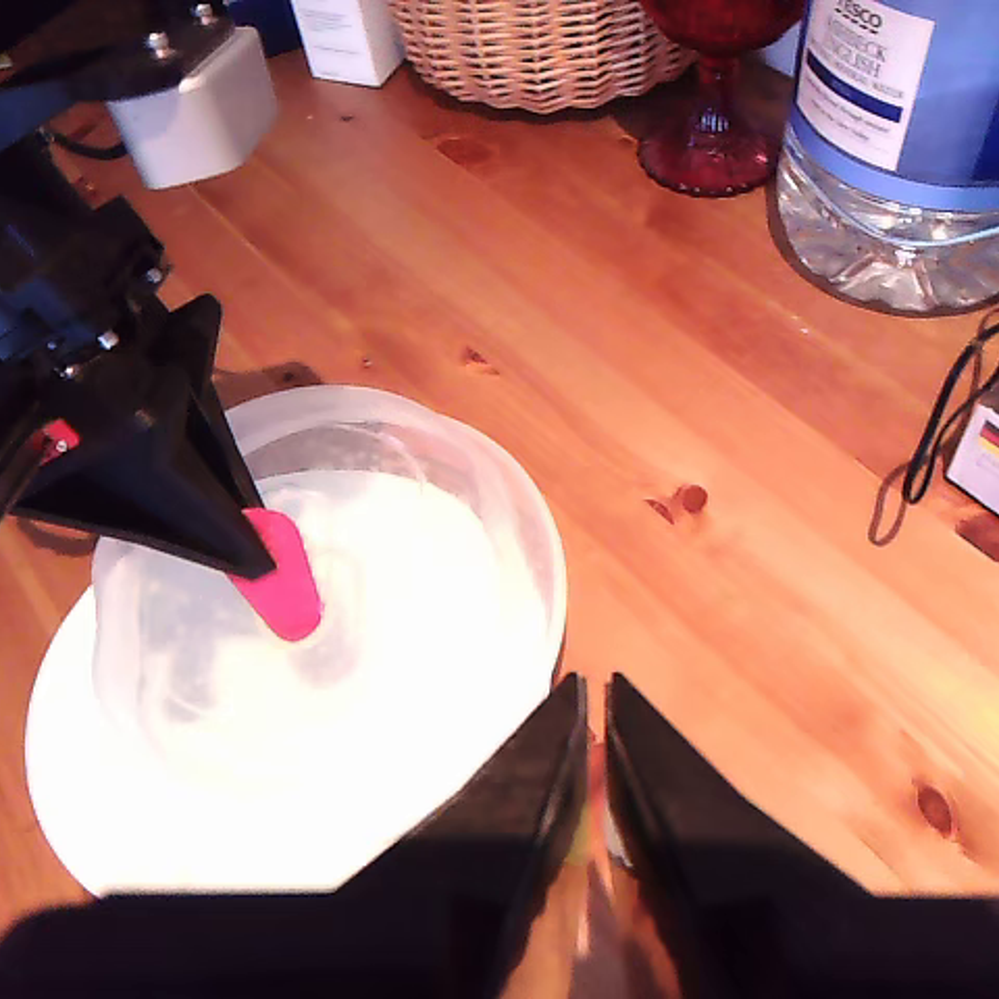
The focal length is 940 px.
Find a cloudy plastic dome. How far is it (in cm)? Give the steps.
Position in the image: (411, 573)
Opposite edges: (95, 669), (537, 492)
Size in the image = √((537 - 95)² + (669 - 492)²) = 476 px
Actual size ≈ 18.8 cm
Depth = focal length · actual size / size in the image = 940 · 18.8 / 476 = 37.1 cm
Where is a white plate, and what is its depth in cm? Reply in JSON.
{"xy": [132, 800], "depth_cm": 34.7}
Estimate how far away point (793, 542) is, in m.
0.430
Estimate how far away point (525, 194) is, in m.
0.594
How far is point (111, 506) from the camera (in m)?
0.285
